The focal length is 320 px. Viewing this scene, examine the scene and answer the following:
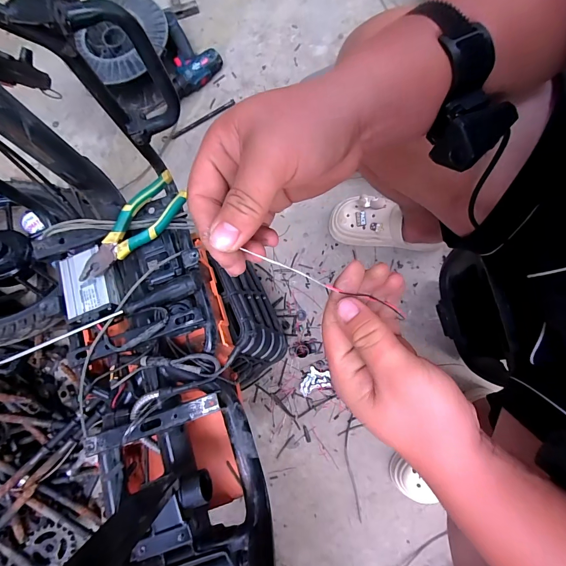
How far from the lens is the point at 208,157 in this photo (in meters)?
0.192

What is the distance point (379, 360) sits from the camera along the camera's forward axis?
0.183m

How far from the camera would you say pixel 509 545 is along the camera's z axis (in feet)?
0.561

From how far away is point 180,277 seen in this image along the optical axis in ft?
1.550

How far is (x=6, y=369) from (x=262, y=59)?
0.982 meters

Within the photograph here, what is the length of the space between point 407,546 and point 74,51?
2.979 feet

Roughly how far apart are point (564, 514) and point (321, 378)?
0.540 metres

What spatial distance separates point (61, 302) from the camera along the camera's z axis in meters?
0.497

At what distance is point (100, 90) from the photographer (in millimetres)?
380

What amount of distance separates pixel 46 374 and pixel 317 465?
25.61 inches

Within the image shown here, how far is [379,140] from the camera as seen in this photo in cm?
21.7

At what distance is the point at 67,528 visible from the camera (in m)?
0.676

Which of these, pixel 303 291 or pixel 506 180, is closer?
pixel 506 180

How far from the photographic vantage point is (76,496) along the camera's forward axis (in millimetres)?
711

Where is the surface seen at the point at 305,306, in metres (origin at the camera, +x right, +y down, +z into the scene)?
(0.056, 0.056, 0.749)

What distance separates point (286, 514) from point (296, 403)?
0.219m

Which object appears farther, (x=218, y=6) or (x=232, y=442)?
(x=218, y=6)

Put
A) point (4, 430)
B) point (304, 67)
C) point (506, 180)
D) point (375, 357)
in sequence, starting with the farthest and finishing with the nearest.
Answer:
point (304, 67) > point (4, 430) > point (506, 180) > point (375, 357)

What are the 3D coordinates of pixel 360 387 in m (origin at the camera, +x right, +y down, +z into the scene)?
(0.048, 0.064, 0.193)

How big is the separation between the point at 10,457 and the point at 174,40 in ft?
3.436

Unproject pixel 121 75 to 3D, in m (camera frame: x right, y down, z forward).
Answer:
(-0.380, -0.492, 0.802)

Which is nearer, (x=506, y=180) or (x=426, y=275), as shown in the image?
(x=506, y=180)

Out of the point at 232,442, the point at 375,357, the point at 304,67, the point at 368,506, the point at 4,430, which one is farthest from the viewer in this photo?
the point at 304,67
